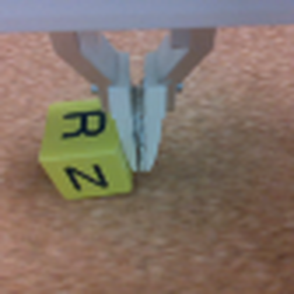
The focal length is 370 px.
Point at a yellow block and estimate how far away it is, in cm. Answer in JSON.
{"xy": [82, 152], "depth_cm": 15.4}
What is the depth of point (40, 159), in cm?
16.2
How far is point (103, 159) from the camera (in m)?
0.16
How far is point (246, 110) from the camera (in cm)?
21.8
